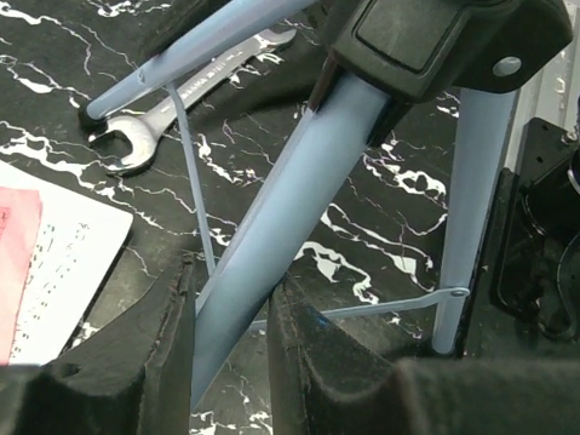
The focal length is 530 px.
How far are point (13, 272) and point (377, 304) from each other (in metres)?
0.244

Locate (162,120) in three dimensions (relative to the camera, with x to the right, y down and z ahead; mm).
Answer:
(-99, -75, 399)

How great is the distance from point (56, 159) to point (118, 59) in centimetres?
10.7

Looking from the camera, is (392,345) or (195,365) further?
(392,345)

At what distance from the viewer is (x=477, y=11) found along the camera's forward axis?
0.116 meters

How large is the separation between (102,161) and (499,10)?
31.5 cm

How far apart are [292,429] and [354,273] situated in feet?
0.996

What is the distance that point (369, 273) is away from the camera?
0.390m

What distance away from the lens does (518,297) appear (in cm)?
40.8

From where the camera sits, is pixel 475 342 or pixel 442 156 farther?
pixel 442 156

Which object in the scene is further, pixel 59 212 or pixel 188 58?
pixel 59 212

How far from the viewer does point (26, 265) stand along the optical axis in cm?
31.8

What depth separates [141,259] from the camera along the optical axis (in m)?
0.348

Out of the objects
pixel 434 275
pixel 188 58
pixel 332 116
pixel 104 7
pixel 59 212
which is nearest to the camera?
pixel 332 116

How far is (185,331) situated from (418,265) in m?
0.316

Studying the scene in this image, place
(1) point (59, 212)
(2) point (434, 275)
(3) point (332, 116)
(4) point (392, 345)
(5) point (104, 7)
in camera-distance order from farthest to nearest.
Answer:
1. (5) point (104, 7)
2. (2) point (434, 275)
3. (4) point (392, 345)
4. (1) point (59, 212)
5. (3) point (332, 116)

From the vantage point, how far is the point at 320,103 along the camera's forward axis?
4.86 inches

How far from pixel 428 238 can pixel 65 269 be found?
26.8 cm

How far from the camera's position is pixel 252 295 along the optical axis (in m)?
0.131

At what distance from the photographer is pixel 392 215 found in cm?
42.0

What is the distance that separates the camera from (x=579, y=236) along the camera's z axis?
0.408 m

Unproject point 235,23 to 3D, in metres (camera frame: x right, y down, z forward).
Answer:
(-0.021, -0.073, 0.196)

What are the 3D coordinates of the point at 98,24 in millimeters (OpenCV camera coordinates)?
(-163, -164, 430)
